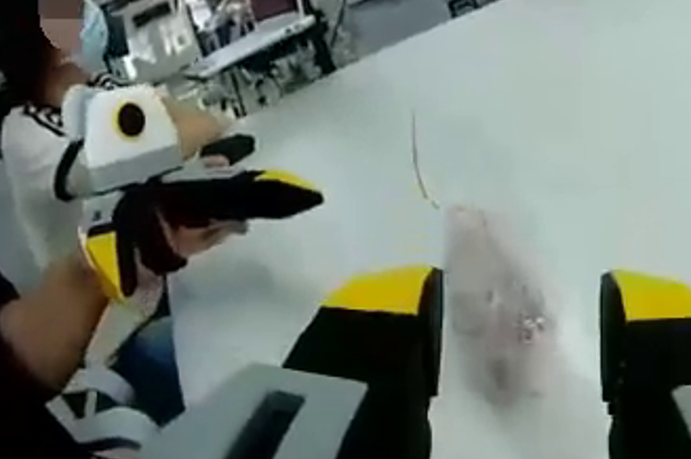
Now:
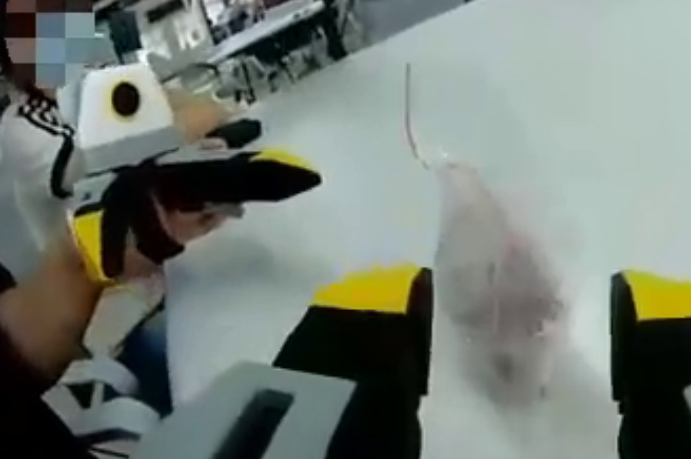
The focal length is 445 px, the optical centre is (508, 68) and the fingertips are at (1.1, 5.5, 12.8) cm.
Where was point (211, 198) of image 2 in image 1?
[216, 215]
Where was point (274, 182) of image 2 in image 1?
[277, 200]
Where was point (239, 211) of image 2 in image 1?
[242, 228]
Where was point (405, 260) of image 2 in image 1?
[415, 261]
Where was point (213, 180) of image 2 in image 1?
[217, 197]
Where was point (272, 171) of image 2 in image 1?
[275, 190]
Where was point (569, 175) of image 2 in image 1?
[557, 192]
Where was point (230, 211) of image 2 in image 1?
[234, 227]
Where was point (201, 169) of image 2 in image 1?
[205, 187]
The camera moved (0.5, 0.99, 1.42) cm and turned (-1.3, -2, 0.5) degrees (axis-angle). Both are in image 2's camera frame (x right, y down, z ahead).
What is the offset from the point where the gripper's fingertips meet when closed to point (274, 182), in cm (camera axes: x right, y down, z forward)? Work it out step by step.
Same point in image 1: (277, 200)
Lens distortion: too large to triangulate
Estimated depth ≈ 24.2 cm
Right of the camera ≈ -14.5 cm
Down from the camera ≈ 7.1 cm
Offset = (right, down, depth) - fingertips = (-14.5, 7.1, 24.2) - (1.1, 5.5, 12.8) = (-15.6, 1.6, 11.4) cm
Would the fingertips close on that exact spot? no
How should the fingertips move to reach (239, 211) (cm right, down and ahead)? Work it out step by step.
Same point in image 1: (242, 228)
Lens distortion: too large to triangulate
Estimated depth ≈ 25.5 cm
Right of the camera ≈ -18.6 cm
Down from the camera ≈ 9.9 cm
Offset = (right, down, depth) - fingertips = (-18.6, 9.9, 25.5) - (1.1, 5.5, 12.8) = (-19.7, 4.4, 12.7) cm
Would the fingertips close on that exact spot? no
